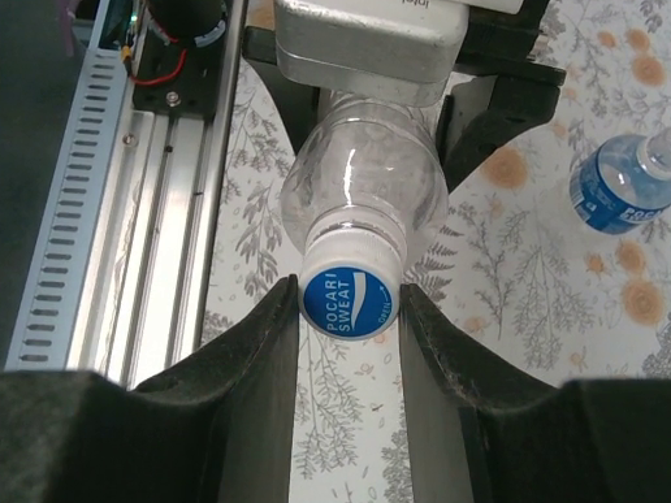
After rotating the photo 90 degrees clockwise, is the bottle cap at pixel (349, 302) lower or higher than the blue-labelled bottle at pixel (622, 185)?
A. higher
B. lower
A
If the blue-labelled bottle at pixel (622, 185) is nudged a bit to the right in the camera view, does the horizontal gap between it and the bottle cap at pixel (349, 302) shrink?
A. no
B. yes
A
